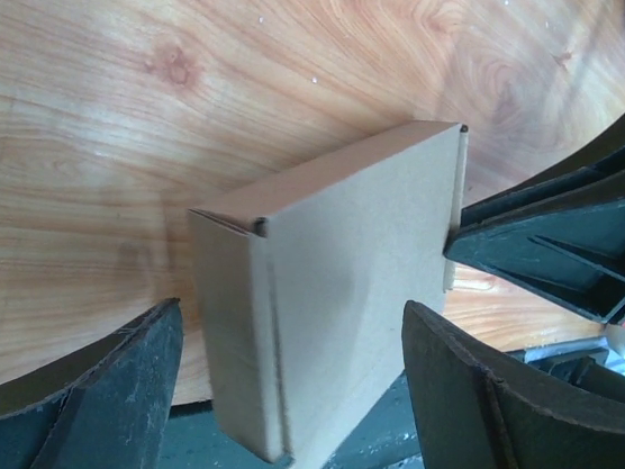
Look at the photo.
How far apart, point to point, are the spot at pixel x=327, y=241 and the spot at pixel x=144, y=415 in cm? Just the number.
Answer:
6.8
depth of the spot at pixel x=327, y=241 relative to the spot at pixel x=144, y=415, how much more
In cm, please. Just the number.
Answer:
3.6
How far away from the viewer does the spot at pixel x=374, y=450 sit in cm? Just the number.
Answer:
28.3
Compute the depth of the spot at pixel x=27, y=100 in camera coordinates. In cm, please. Just the number.
Answer:
11.9
Guess how far the spot at pixel x=556, y=345 is from the lens. In cm, please. Just the number.
Answer:
46.7
Of the spot at pixel x=563, y=70 and the spot at pixel x=162, y=61, which sits deeper in the scene?
Answer:
spot at pixel x=563, y=70
